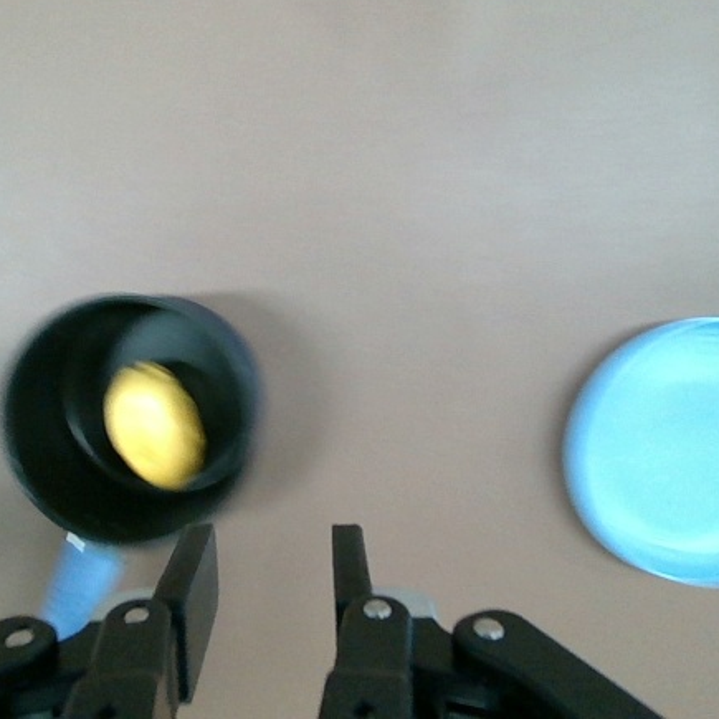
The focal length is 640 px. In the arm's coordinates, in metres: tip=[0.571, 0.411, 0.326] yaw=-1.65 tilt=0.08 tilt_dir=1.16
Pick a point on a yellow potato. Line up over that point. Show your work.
Yellow potato: pixel (154, 428)
Where the gripper would land: (330, 364)
Error right in the image ≈ -0.119 m
Error up in the image ≈ -0.033 m
Image right, in the arm's axes = (cos(yaw), sin(yaw)) = (cos(-1.65), sin(-1.65)) = (-0.079, -0.997)
Image up, in the arm's axes = (-sin(yaw), cos(yaw)) = (0.997, -0.079)
Move = error right × image right + error up × image up = -0.119 × (-0.079, -0.997) + (-0.033) × (0.997, -0.079) = (-0.024, 0.121) m
Goal = tip + move = (0.571, 0.411) + (-0.024, 0.121) = (0.547, 0.532) m
Length of the move = √((-0.024)² + 0.121²) = 0.123 m
Lined up already (within 0.02 m)? 0.123 ≥ 0.02, so no
